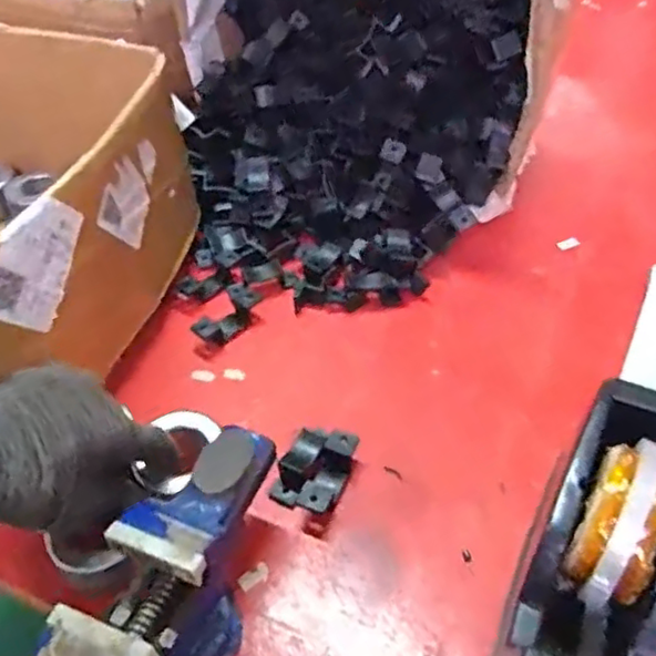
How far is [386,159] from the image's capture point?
2.050 ft

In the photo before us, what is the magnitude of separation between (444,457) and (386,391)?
7.1cm

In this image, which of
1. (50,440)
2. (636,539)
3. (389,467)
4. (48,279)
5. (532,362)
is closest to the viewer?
(636,539)

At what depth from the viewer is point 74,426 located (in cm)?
37.6

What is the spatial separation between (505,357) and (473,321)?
0.04 m

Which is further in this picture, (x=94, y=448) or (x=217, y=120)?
(x=217, y=120)

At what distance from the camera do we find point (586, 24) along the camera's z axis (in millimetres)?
1005

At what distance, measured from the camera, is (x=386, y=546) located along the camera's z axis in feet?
1.50

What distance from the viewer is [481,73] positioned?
620mm

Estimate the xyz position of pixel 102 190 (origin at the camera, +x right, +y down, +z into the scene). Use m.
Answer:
(-0.152, -0.093, 0.468)

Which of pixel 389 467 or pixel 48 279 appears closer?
pixel 48 279

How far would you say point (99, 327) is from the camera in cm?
49.4

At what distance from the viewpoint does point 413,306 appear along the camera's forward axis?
1.960 ft

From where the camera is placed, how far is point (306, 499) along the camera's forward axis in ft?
1.45

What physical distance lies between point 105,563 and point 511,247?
439 millimetres

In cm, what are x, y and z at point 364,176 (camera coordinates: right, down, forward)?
(3.3, -13.8, 63.0)

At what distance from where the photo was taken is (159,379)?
553mm

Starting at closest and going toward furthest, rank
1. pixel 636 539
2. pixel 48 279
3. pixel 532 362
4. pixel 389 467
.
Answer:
1. pixel 636 539
2. pixel 48 279
3. pixel 389 467
4. pixel 532 362

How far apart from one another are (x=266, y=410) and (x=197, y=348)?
87mm

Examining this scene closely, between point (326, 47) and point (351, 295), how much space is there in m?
0.25

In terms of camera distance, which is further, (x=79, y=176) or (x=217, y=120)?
(x=217, y=120)

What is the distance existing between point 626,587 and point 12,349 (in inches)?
14.43

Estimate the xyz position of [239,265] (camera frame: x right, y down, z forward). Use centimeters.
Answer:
(-7.9, -5.6, 62.1)
